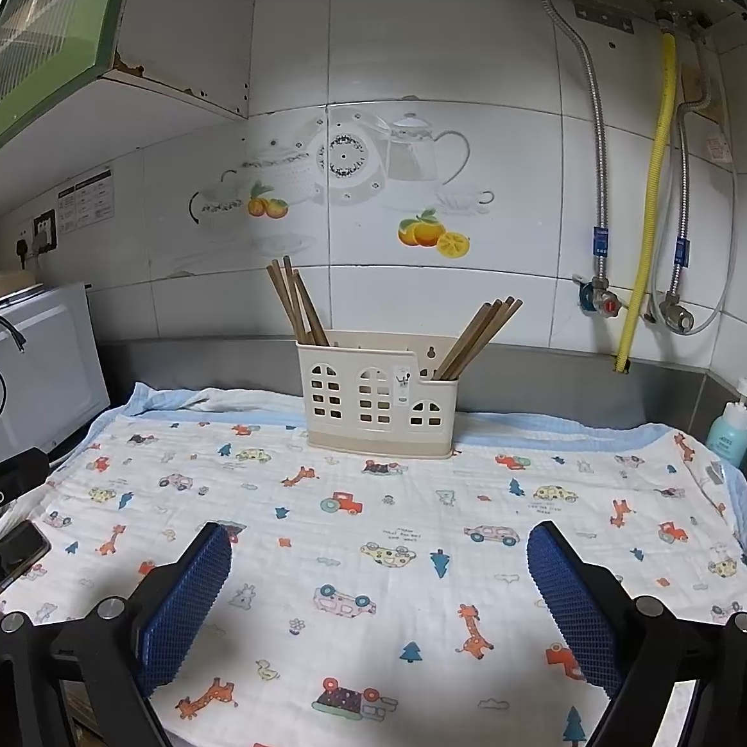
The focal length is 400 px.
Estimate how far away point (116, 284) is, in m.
0.592
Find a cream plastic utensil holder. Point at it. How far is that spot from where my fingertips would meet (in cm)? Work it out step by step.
Where the fingertips would meet: pixel (379, 527), depth ≈ 12.9 cm
Cream plastic utensil holder: pixel (371, 397), depth ≈ 46.9 cm
Forward = object depth − fingertip depth = 46.9 − 12.9 = 34.0 cm
Right of the fingertips ≈ -0.6 cm
Down from the fingertips ≈ -6.2 cm
Straight-line distance = √(forward² + right² + down²) = √(34.0² + (-0.6)² + (-6.2)²) = 34.6 cm
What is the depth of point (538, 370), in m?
0.545
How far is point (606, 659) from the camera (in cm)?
6.1
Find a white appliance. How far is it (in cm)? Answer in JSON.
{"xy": [54, 383], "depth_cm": 48.0}
